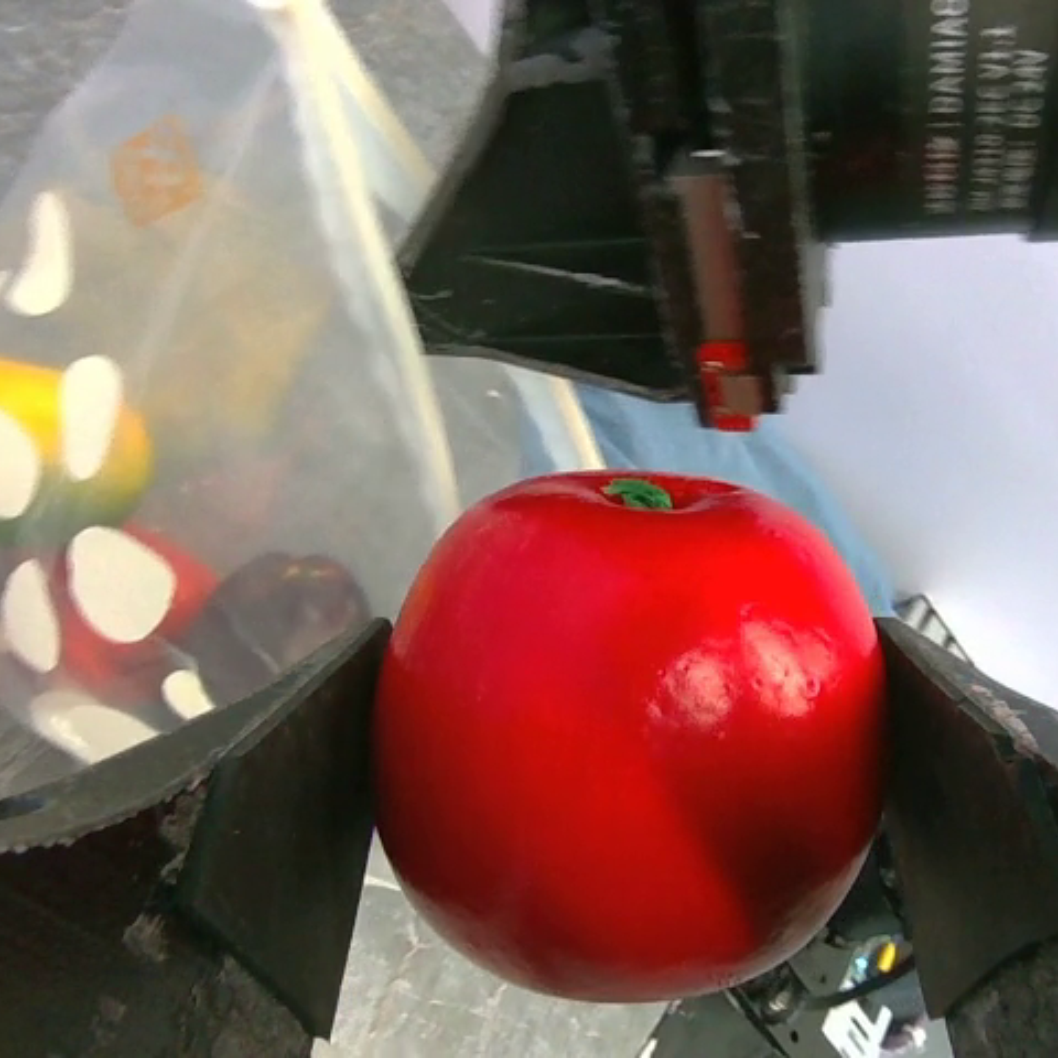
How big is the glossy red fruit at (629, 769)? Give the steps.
Actual span ≈ 7.0 cm
Endpoints: (629, 477), (629, 999)
Span in the image = 999 - 477 = 522 px
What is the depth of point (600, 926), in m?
0.10
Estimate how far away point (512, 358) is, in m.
0.18
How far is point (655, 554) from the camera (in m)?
0.11
